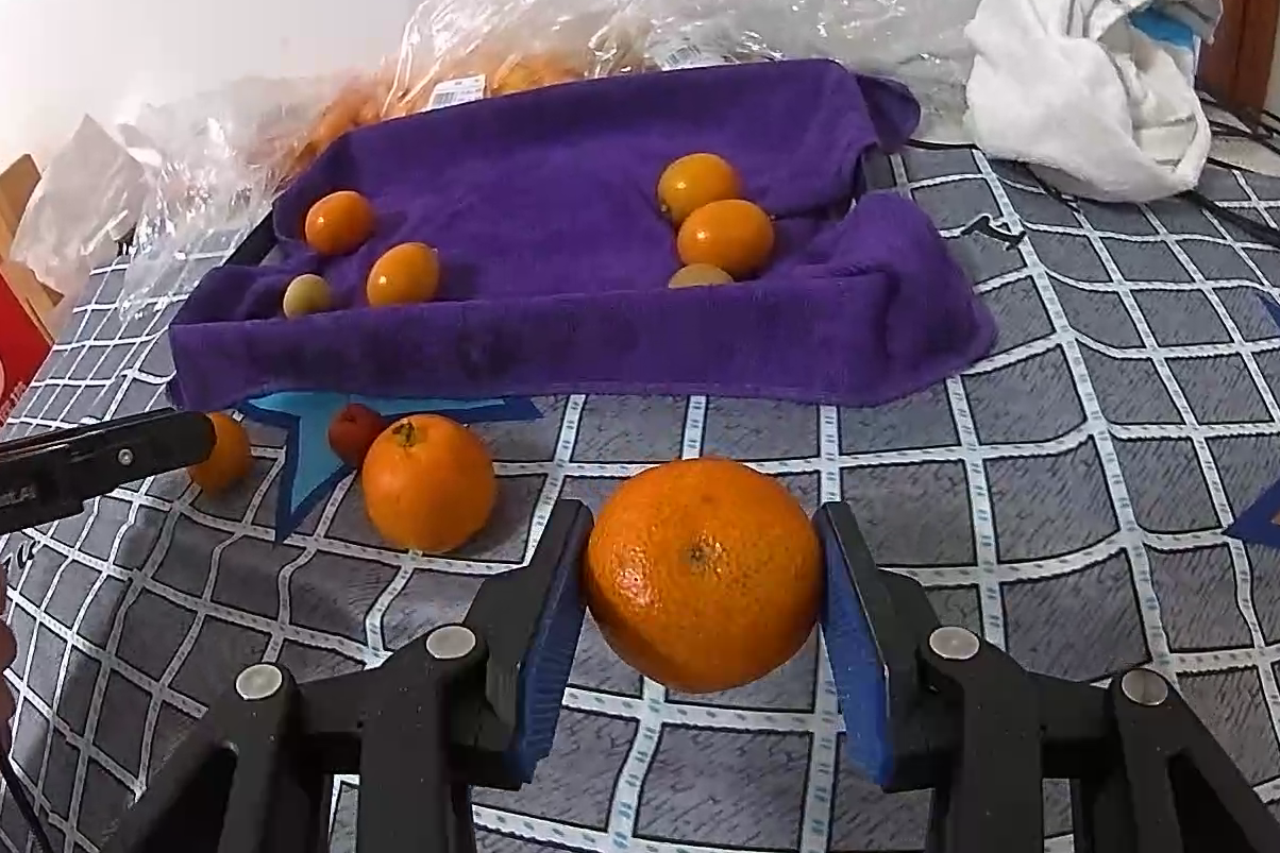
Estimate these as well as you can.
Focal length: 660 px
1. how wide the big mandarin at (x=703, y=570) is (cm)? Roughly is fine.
4
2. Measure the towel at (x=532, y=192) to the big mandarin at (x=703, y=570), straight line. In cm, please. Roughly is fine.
29
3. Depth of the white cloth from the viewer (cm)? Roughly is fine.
24
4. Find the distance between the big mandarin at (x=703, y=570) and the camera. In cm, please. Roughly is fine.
9
